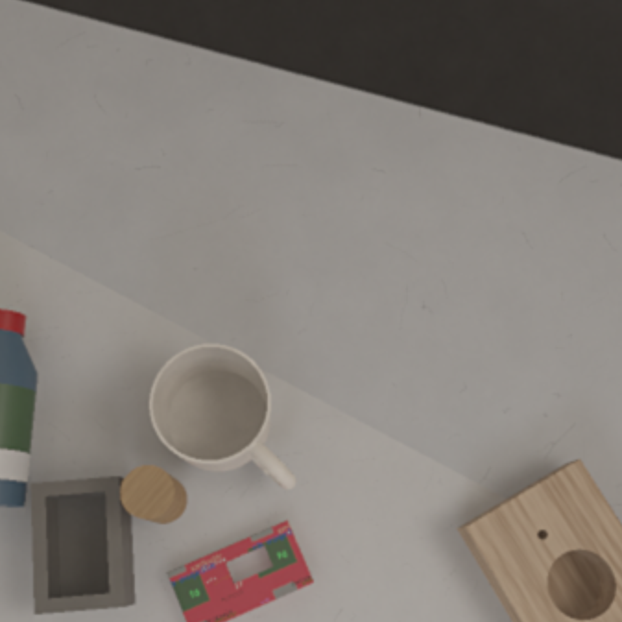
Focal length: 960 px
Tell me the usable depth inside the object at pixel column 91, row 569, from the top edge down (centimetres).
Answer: roughly 3 cm
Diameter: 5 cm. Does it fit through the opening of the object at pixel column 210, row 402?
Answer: yes
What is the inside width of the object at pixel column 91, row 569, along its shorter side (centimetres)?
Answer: roughly 4 cm
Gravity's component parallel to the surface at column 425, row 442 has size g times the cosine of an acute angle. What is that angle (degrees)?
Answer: roughly 90 degrees
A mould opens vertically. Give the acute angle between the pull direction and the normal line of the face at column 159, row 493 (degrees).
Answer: roughly 0 degrees
